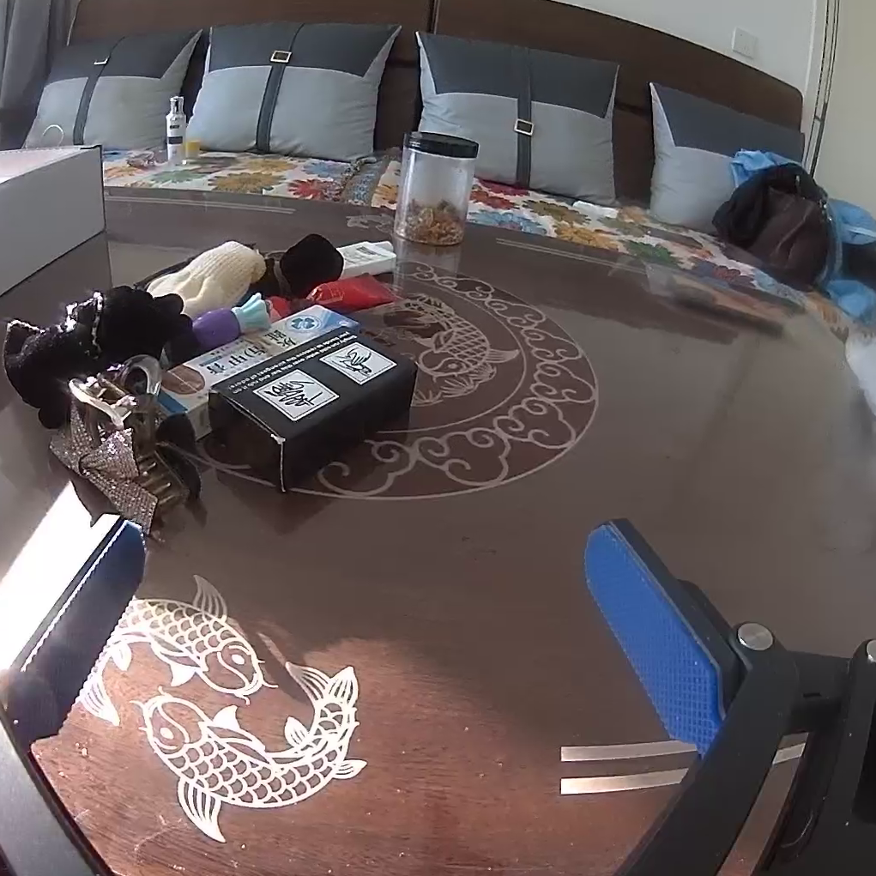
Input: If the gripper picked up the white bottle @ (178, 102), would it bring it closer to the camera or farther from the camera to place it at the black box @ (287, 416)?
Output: closer
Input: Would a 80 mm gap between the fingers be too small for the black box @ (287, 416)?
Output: nope
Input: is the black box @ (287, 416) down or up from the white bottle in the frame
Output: down
